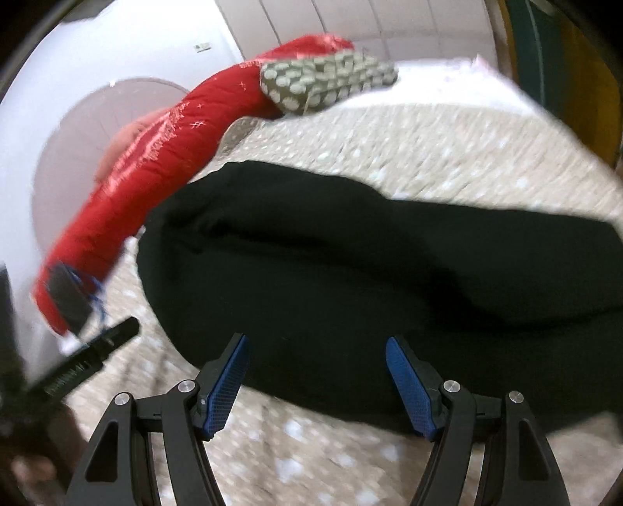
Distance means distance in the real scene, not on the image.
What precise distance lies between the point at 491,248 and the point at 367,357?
0.11 m

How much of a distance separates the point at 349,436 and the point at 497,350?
9.8 cm

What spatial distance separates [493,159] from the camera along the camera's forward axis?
7.70 inches

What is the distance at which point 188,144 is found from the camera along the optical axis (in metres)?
0.44

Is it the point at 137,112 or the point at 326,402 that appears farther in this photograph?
the point at 137,112

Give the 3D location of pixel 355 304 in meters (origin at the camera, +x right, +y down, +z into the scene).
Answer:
(0.027, 0.018, 0.152)

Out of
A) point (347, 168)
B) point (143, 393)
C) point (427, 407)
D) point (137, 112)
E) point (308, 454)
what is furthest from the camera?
point (137, 112)

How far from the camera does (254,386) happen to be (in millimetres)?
148

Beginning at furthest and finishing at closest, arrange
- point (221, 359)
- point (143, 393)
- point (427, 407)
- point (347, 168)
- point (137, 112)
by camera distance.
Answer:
point (137, 112)
point (347, 168)
point (143, 393)
point (221, 359)
point (427, 407)

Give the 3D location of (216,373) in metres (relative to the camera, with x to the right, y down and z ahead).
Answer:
(-0.037, 0.037, 0.082)

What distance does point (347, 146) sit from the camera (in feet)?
0.98

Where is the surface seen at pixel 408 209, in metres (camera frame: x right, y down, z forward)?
(0.079, -0.055, 0.185)

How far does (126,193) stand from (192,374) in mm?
441

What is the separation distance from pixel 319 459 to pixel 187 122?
68.0cm

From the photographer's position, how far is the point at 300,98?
1.487ft

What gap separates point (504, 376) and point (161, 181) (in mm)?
594

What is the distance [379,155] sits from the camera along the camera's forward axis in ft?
0.86

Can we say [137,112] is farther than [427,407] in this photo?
Yes

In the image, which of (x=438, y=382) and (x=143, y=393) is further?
(x=143, y=393)

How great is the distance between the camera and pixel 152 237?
0.771 ft

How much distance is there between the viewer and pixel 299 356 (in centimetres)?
14.2

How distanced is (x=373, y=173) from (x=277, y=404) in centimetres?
24.3

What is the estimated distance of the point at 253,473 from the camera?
0.11 meters
